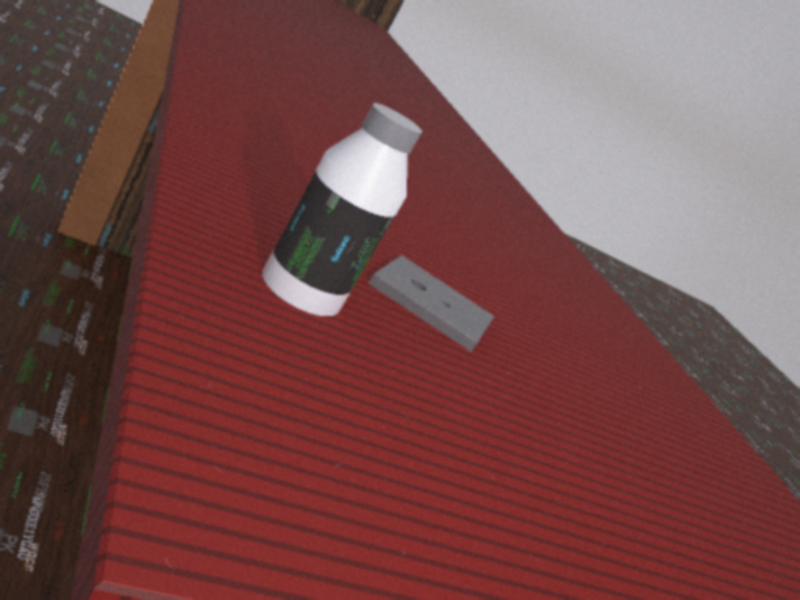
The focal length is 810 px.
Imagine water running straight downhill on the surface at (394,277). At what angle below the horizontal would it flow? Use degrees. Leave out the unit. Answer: 1
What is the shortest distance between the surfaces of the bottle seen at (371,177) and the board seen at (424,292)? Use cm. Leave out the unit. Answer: 4.8
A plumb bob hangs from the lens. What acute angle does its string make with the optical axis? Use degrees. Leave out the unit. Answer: 70
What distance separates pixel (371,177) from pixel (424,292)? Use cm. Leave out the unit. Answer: 14.6
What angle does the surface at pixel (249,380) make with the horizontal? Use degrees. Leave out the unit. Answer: 0
